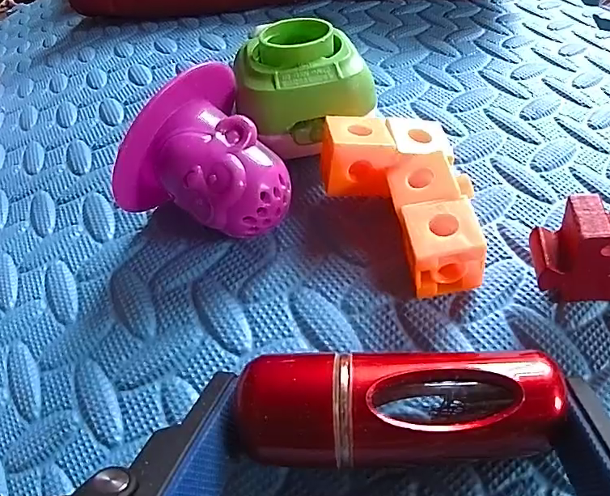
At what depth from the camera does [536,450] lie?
9.4 cm

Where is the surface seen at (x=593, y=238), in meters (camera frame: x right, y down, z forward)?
(0.072, -0.002, 0.110)

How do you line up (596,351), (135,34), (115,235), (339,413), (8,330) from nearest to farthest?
(339,413) → (596,351) → (8,330) → (115,235) → (135,34)

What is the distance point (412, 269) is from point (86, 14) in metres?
0.32

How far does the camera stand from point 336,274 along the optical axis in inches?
5.92

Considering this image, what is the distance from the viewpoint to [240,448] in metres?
0.11

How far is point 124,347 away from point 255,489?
5.9cm

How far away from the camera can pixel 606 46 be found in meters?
0.24

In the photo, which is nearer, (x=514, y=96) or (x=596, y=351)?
(x=596, y=351)

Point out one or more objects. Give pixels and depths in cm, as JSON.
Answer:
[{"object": "blue mat", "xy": [29, 330], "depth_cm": 15.1}, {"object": "red capsule", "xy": [403, 409], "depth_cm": 10.2}]

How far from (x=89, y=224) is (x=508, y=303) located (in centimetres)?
15.1

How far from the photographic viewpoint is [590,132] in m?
0.18

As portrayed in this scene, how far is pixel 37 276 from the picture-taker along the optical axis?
166 millimetres

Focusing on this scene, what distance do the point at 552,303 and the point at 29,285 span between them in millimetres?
179

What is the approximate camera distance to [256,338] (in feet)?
0.46

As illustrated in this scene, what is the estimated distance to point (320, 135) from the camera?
0.17 metres

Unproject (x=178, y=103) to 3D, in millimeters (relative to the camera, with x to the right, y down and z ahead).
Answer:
(-39, -43, 143)

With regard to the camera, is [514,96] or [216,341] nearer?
[216,341]
